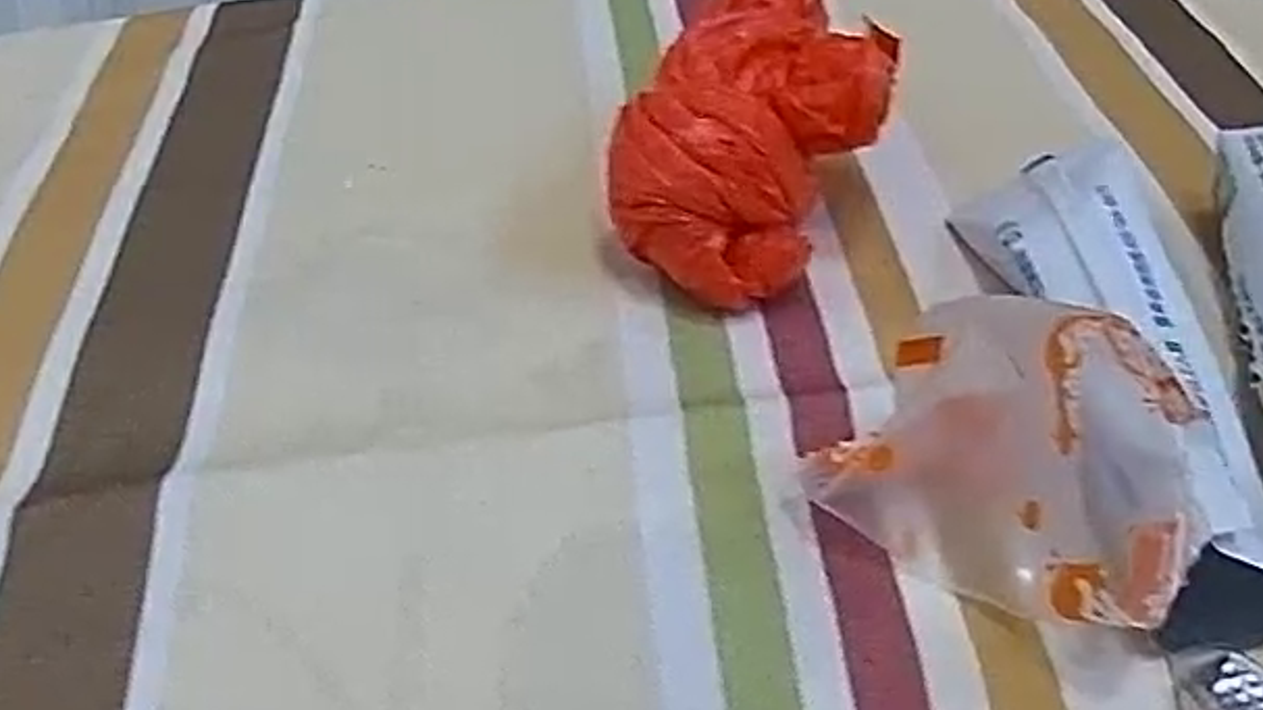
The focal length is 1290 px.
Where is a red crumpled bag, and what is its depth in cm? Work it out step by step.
Location: (745, 138)
Edges: (651, 70), (821, 187)
Apparent span = sqrt((821 - 651)^2 + (187 - 70)^2) = 206 px
Physical span: about 4.2 cm
Distance from the camera = focal length * physical span / apparent span = 1290 * 4.2 / 206 = 26.3 cm
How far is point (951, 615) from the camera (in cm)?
20.3
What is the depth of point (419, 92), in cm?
33.8
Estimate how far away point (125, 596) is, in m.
0.216
